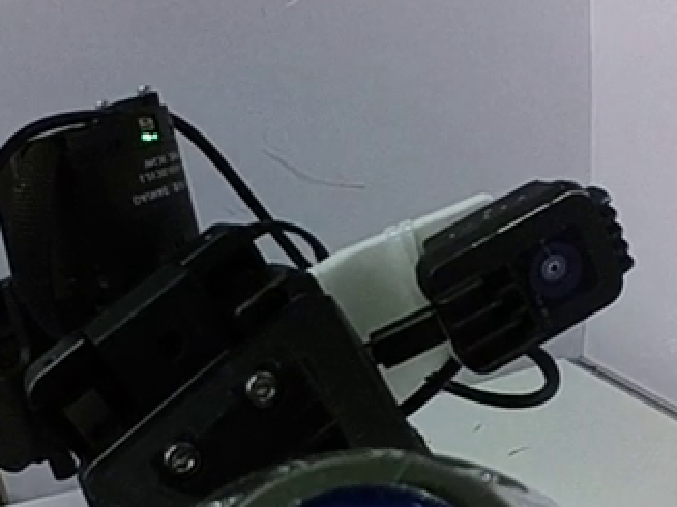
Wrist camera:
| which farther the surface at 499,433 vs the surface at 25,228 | the surface at 499,433 |
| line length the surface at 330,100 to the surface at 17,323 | 520 millimeters |
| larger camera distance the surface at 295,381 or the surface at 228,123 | the surface at 228,123 |
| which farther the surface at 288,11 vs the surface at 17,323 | the surface at 288,11 |
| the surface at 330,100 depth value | 723 millimeters |
